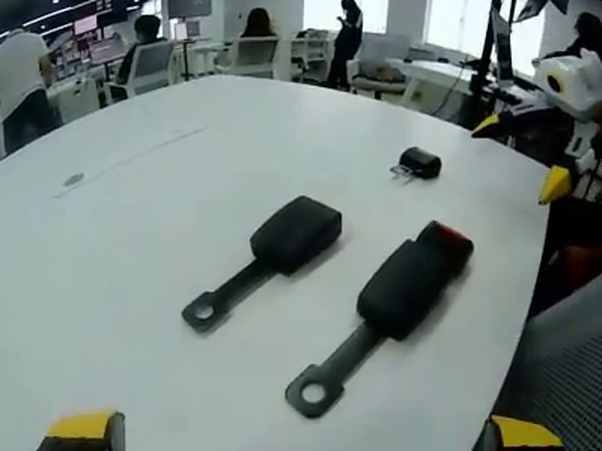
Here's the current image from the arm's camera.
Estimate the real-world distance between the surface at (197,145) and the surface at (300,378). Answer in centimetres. About 39.6 cm.
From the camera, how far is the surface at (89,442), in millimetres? Looks like 62 mm.
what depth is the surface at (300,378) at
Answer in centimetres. It's 18.0 cm away.
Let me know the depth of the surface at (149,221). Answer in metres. The depth is 0.304 m.
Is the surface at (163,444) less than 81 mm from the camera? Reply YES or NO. NO.
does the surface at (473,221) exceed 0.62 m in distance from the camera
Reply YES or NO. NO.
